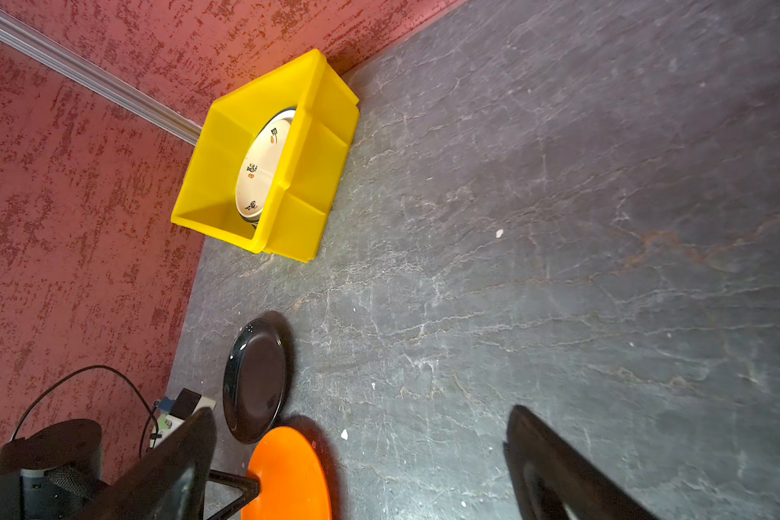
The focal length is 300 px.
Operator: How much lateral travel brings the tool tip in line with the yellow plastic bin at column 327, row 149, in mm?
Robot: Left: 33 mm
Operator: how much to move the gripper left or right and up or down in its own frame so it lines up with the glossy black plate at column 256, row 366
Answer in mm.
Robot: Left: 138 mm, down: 236 mm
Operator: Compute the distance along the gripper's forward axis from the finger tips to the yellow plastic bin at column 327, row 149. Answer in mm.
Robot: Approximately 345 mm
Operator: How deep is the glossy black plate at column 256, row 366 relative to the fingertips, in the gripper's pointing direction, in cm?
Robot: Approximately 25.5 cm
